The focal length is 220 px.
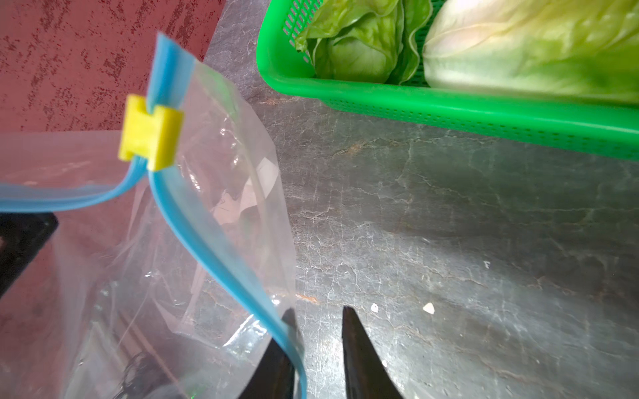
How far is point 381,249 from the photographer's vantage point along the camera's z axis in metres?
0.229

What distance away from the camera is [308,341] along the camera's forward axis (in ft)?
0.798

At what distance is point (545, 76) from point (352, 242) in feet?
0.611

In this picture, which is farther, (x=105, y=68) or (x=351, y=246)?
(x=105, y=68)

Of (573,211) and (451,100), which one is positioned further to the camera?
(573,211)

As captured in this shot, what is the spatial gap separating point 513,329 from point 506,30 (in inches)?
7.77

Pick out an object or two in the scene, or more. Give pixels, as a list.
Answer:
- clear zipper bag (225,165)

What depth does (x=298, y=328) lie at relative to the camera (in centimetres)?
24.8

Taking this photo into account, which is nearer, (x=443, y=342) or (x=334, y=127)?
(x=443, y=342)

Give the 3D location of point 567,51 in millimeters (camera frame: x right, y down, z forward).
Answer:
(136, -72, 120)

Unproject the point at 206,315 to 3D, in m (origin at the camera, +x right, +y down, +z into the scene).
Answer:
(-0.154, 0.159, 0.317)

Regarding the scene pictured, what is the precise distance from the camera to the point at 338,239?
0.252 m

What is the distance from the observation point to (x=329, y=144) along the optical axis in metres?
0.284

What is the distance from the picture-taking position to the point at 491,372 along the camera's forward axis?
17.3cm

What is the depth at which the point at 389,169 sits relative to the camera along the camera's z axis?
0.795 ft

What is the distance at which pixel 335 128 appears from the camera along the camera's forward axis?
0.285m

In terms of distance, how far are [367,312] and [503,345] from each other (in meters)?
0.106

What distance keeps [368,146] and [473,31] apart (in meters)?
0.126
